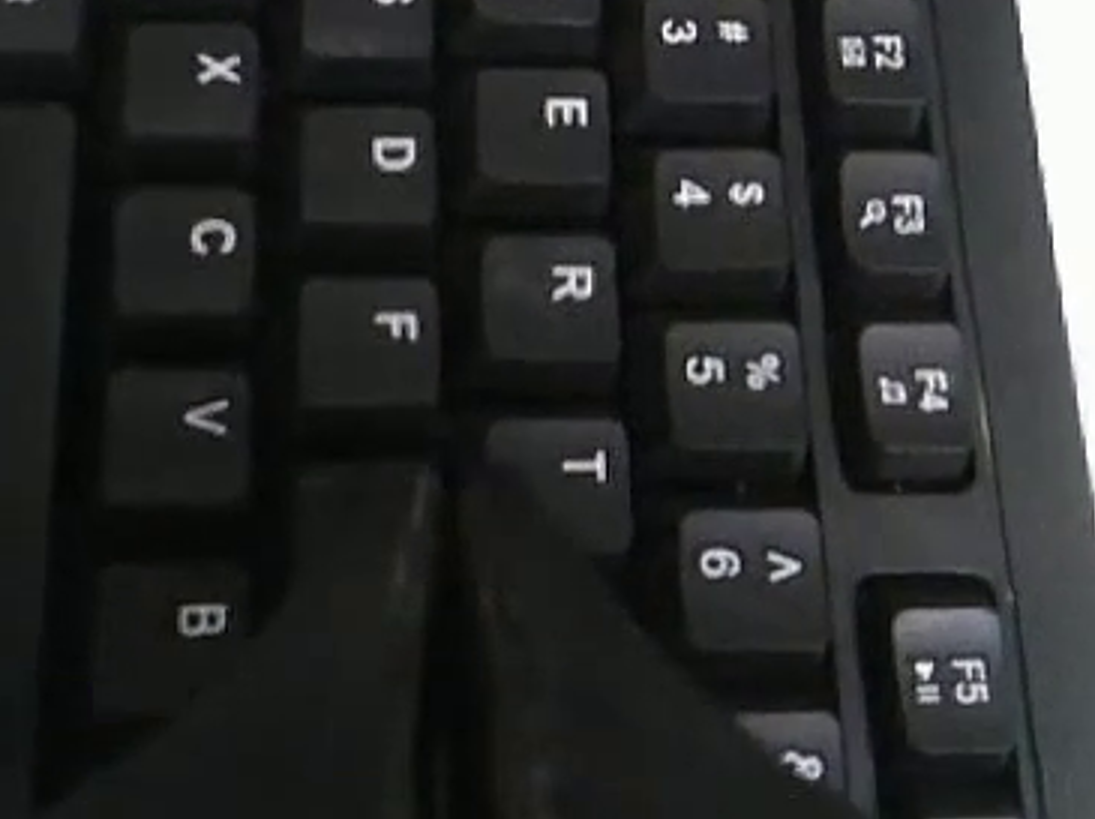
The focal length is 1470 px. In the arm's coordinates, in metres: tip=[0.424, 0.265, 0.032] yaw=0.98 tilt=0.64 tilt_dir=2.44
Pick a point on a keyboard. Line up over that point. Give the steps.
Keyboard: at (145, 655)
Spot straight below the gripper: (418, 651)
Gap right in the image ≈ -0.026 m
Gap up in the image ≈ -0.001 m
Image right, in the arm's axes = (cos(yaw), sin(yaw)) = (cos(0.98), sin(0.98)) = (0.557, 0.830)
Image up, in the arm's axes = (-sin(yaw), cos(yaw)) = (-0.830, 0.557)
Move = gap right * image right + gap up * image up = -0.026 * (0.557, 0.830) + (-0.001) * (-0.830, 0.557) = (-0.014, -0.022) m
Target = tip + move = (0.424, 0.265) + (-0.014, -0.022) = (0.410, 0.243) m
Distance to move = sqrt((-0.014)^2 + (-0.022)^2) = 0.026 m
Lined up already (within 0.02 m)? 0.026 >= 0.02, so no
